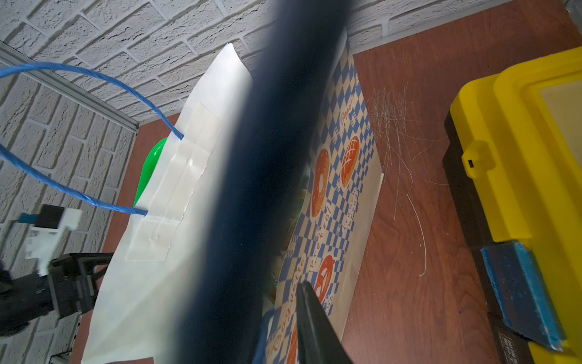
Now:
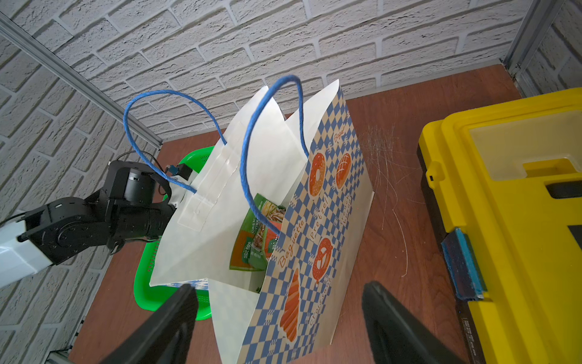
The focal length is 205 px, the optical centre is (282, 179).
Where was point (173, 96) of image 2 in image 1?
[138, 70]
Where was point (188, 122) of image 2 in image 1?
[162, 100]
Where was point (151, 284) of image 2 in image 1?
[85, 357]
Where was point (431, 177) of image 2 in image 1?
[470, 163]
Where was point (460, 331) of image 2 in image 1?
[493, 341]
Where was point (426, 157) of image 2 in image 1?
[464, 133]
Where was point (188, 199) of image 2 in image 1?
[136, 225]
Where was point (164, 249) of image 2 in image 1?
[107, 302]
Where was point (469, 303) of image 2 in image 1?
[531, 345]
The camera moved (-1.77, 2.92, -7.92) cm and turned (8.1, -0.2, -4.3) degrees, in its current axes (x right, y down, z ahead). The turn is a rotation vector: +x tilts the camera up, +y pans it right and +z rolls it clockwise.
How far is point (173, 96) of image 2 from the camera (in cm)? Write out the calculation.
In image 1: (138, 70)
Lens distortion: small, but non-square pixels can throw off triangulation
Depth by eye ≈ 71.0 cm
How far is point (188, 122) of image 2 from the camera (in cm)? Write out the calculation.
In image 1: (162, 100)
Lens distortion: small
With the camera's turn undone = (162, 100) rotated by (-8.1, 0.2, 4.3) degrees = (173, 124)
Parallax in x = 173 − 188 = -15 px
Pixels from centre = 173 − 282 = -109 px
Depth = (focal length × move right − pixels from centre × move ahead) / parallax = (205 × (-1.77) − (-109) × (-7.92)) / (-15) = (-362.85 − 863.28) / (-15) = -1226.13 / (-15) = 81.7 cm
